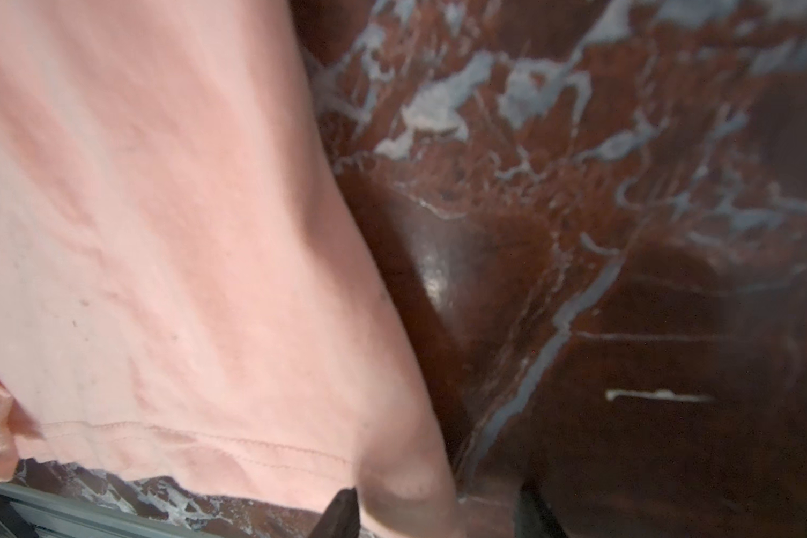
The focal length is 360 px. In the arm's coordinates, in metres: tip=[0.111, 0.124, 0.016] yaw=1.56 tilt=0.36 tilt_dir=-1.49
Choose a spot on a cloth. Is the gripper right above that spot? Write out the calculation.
Cloth: at (153, 255)
Going straight down, the gripper lands at: (428, 505)
Gap right in the image ≈ -0.071 m
Gap up in the image ≈ 0.056 m
Image right, in the arm's axes = (cos(yaw), sin(yaw)) = (cos(1.56), sin(1.56)) = (0.011, 1.000)
Image up, in the arm's axes = (-sin(yaw), cos(yaw)) = (-1.000, 0.011)
Move = gap right × image right + gap up × image up = -0.071 × (0.011, 1.000) + 0.056 × (-1.000, 0.011) = (-0.057, -0.070) m
New position = tip + move = (0.111, 0.124) + (-0.057, -0.070) = (0.054, 0.054) m
Length of the move = √((-0.057)² + (-0.070)²) = 0.090 m
Lined up (within 0.02 m)? 0.090 ≥ 0.02, so no
